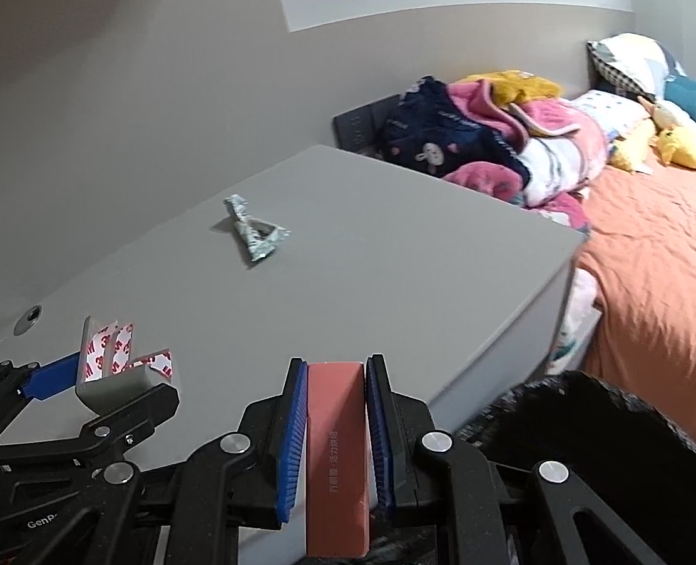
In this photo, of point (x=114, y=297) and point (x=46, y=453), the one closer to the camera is point (x=46, y=453).
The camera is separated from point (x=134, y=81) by 437 mm.
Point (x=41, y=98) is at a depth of 358 mm.
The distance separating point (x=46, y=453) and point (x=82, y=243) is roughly 505 mm.
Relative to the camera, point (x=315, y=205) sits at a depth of 498 mm.
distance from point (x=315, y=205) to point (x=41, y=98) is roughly 432 mm
